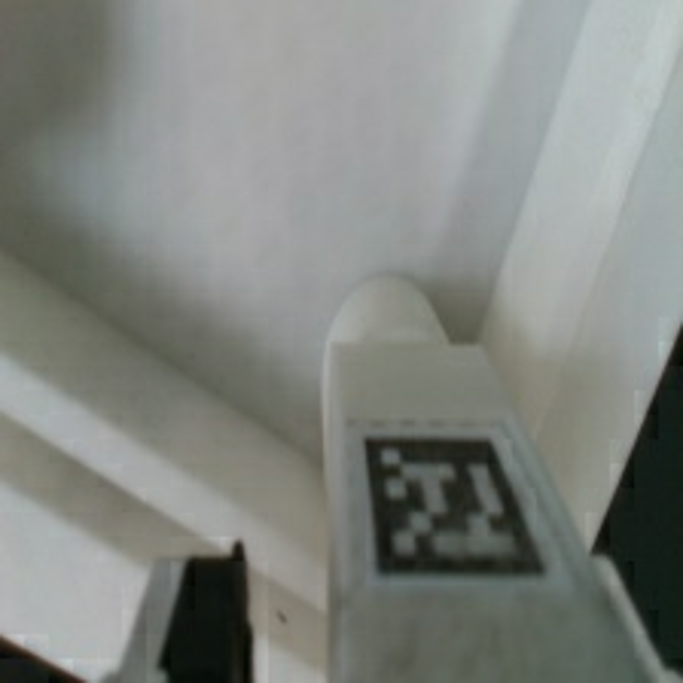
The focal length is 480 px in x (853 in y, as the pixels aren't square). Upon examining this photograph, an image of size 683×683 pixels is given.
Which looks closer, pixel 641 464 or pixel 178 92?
pixel 178 92

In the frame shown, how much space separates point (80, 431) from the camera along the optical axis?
10.1 cm

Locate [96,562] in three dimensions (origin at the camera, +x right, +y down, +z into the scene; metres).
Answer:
(-0.054, 0.027, 0.104)

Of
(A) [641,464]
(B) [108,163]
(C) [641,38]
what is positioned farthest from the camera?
(A) [641,464]

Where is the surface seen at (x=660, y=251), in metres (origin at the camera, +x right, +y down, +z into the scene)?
(0.062, -0.009, 0.096)

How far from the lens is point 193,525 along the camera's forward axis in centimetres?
10.6

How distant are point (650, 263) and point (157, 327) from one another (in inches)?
4.31

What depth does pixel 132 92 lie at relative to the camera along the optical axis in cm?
10.8

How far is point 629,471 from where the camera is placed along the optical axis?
13.8cm

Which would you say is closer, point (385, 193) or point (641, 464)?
point (385, 193)

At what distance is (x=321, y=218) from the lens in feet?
0.382

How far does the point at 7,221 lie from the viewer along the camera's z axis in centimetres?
11.1

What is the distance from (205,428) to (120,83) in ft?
0.156

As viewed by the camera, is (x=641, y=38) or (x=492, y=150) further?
(x=492, y=150)

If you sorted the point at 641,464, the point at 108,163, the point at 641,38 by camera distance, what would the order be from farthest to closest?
1. the point at 641,464
2. the point at 108,163
3. the point at 641,38

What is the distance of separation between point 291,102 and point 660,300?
0.268 feet

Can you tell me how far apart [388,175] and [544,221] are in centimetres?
3.6

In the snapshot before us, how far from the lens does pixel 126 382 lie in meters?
0.109

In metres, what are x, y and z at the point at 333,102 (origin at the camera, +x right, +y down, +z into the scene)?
(-0.003, -0.031, 0.112)

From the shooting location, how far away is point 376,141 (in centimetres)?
11.4

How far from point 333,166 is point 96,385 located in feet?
0.196

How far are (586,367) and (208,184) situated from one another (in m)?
0.086

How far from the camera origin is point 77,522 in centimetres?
10.3
